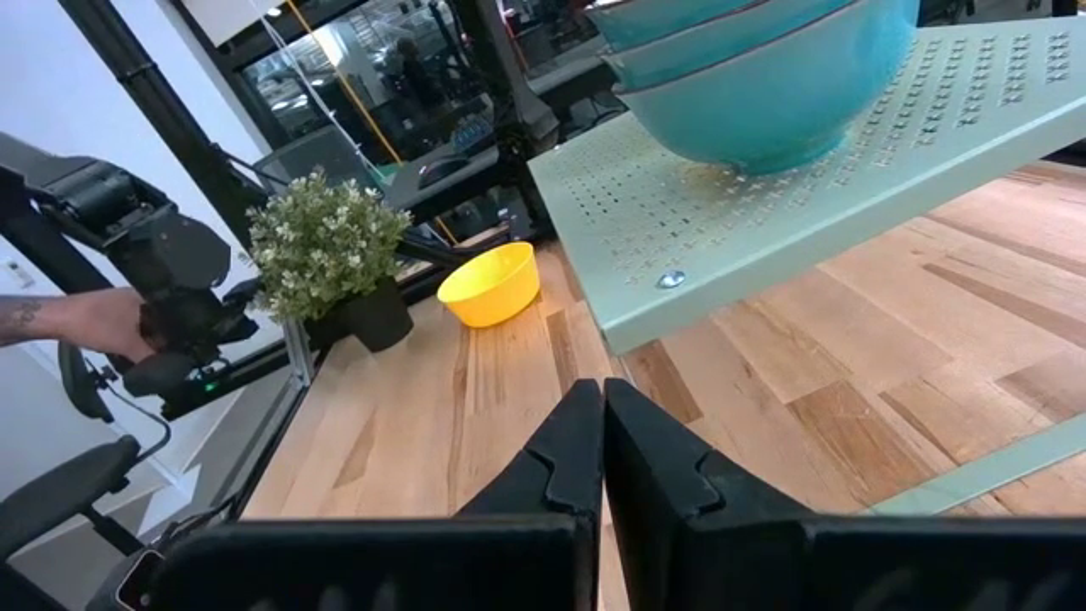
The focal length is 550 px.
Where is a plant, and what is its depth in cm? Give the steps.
Pixel: (326, 229)
Endpoints: (259, 271), (389, 208)
Size in the image = sqrt((389 - 259)**2 + (271 - 208)**2) = 144 px
Physical size ~ 15.5 cm
Distance = focal length * physical size / size in the image = 550 * 15.5 / 144 = 59.2 cm
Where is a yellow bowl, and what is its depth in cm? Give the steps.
Pixel: (511, 289)
Endpoints: (450, 309), (535, 266)
Size in the image = sqrt((535 - 450)**2 + (309 - 266)**2) = 95 px
Physical size ~ 10.3 cm
Distance = focal length * physical size / size in the image = 550 * 10.3 / 95 = 59.6 cm
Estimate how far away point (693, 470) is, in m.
0.07
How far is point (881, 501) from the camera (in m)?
0.25
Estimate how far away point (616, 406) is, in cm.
8.9
